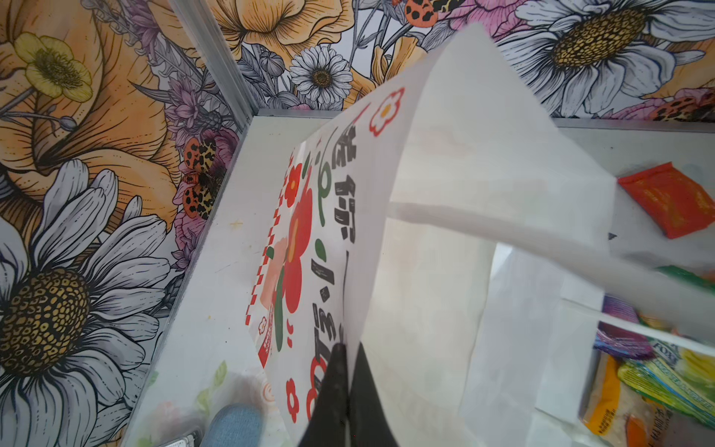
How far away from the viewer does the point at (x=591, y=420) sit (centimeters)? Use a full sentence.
The distance between the lens and the point at (x=591, y=420) is 28.5cm.
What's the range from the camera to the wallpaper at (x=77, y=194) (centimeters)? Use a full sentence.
The camera sees the wallpaper at (x=77, y=194) at a depth of 29.6cm.
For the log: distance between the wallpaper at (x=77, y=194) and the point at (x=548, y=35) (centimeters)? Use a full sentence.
The wallpaper at (x=77, y=194) and the point at (x=548, y=35) are 67.7cm apart.
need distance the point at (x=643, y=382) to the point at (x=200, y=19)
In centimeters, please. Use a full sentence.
A straight line from the point at (x=643, y=382) to the point at (x=200, y=19) would be 78.2cm long.
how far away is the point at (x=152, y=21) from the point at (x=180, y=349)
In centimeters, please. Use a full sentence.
The point at (x=152, y=21) lies at a distance from the point at (x=180, y=349) of about 45.3cm.
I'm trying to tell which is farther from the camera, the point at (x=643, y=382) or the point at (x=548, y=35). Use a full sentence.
Between the point at (x=643, y=382) and the point at (x=548, y=35), the more distant from the lens is the point at (x=548, y=35).
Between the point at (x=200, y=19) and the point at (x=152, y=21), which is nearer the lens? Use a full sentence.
When the point at (x=152, y=21) and the point at (x=200, y=19) are compared by distance to the camera, the closer is the point at (x=152, y=21).
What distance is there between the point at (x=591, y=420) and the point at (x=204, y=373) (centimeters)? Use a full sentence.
Measured in 3D, the distance from the point at (x=591, y=420) to the point at (x=204, y=373) is 48.6cm.
